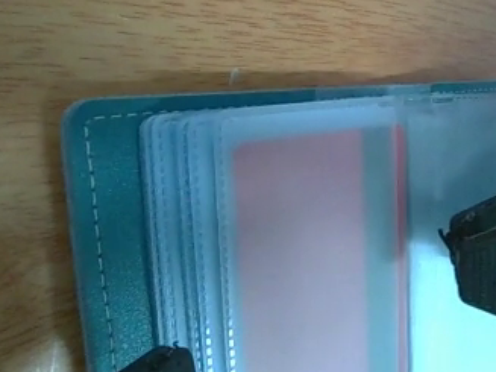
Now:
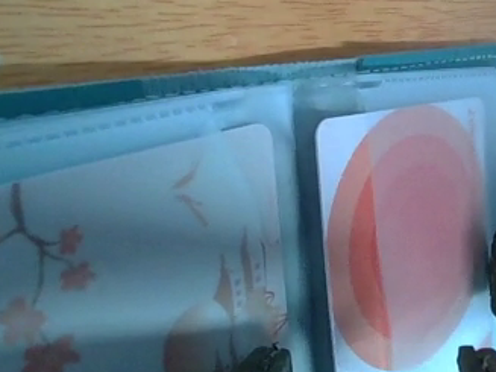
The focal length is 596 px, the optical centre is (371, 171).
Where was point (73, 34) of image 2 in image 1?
[271, 61]
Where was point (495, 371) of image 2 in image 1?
on the gripper
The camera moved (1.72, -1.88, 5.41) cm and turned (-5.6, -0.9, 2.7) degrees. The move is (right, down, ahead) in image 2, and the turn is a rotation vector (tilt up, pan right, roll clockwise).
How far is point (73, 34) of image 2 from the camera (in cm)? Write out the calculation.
In image 1: (271, 61)
Lens distortion: small
With the camera's turn undone = (271, 61) rotated by (5.6, 0.9, -2.7) degrees = (272, 5)
Parallax in x = 272 − 73 = 199 px
Pixels from centre = 272 − 371 = -99 px
Depth = (focal length × move right − pixels from centre × move ahead) / parallax = (596 × 1.72 − (-99) × 5.41) / 199 = (1025.12 − (-535.59)) / 199 = 1560.71 / 199 = 7.8 cm
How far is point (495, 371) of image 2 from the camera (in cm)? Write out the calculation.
In image 1: it moves with the camera, so can't triangulate
Depth by eye ≈ 8.3 cm
